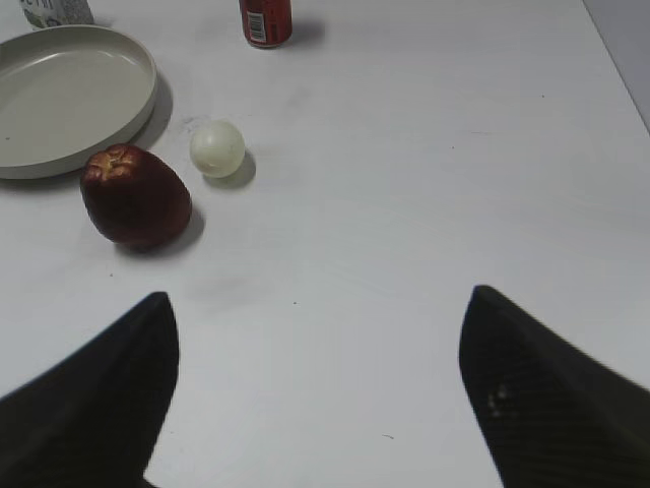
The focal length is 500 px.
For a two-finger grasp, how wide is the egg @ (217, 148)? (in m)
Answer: 0.046 meters
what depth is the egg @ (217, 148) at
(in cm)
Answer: 40.3 centimeters
